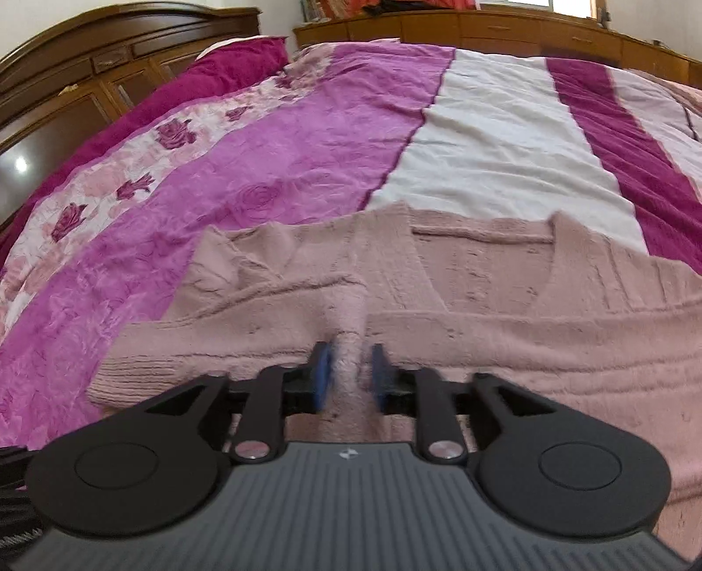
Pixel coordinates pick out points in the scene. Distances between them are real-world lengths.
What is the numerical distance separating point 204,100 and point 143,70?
491mm

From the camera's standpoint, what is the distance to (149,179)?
0.529m

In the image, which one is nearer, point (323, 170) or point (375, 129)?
point (323, 170)

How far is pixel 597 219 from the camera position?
24.7 cm

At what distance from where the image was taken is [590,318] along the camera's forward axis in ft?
0.558

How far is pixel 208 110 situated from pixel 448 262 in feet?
2.797

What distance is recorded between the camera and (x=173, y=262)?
302 mm

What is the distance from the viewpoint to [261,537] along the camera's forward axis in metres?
0.035

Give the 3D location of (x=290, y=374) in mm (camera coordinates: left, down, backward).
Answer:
(18, 30, -93)

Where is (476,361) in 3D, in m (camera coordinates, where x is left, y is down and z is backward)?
(-0.070, 0.048, -0.167)

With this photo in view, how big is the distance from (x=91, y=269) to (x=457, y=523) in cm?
46.2

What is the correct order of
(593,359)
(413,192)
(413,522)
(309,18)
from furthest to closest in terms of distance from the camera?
(309,18) > (413,192) > (593,359) > (413,522)

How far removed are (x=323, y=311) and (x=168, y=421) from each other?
0.401ft

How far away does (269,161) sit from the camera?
1.514 feet

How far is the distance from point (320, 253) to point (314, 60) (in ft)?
3.433

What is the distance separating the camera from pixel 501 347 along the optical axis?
0.168 metres

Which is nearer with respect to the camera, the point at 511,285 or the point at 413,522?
the point at 413,522

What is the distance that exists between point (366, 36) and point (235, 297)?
227.9 cm

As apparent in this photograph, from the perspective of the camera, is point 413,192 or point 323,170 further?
point 323,170

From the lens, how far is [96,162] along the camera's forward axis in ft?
1.796

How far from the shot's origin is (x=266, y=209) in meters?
0.355

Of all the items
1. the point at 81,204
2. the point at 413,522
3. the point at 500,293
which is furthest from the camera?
the point at 81,204

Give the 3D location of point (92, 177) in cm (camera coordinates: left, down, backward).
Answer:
(54.8, -20.7, -51.6)
